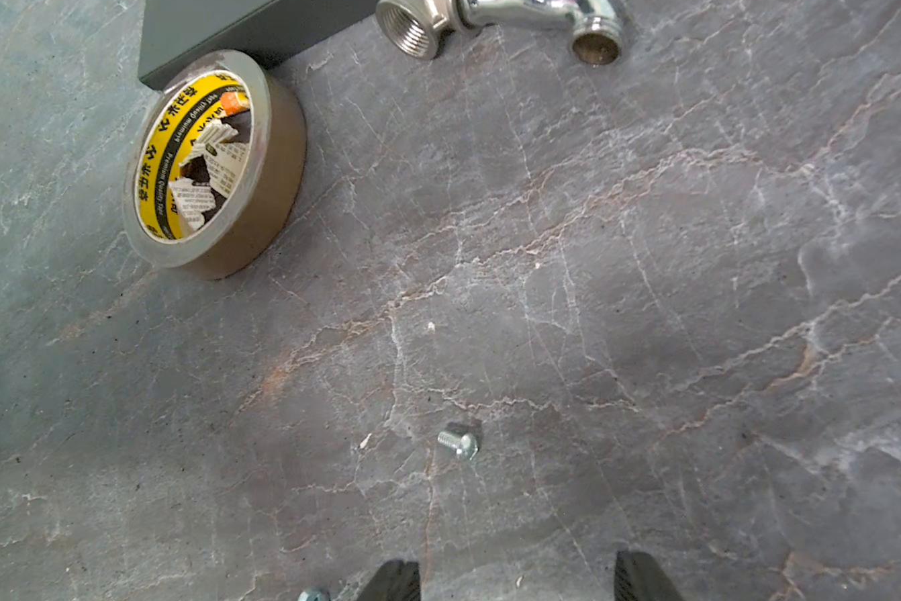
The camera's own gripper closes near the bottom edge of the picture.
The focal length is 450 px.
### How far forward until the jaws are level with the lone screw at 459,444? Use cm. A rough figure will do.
The lone screw at 459,444 is 6 cm ahead.

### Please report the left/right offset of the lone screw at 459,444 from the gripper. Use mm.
20 mm left, roughly.

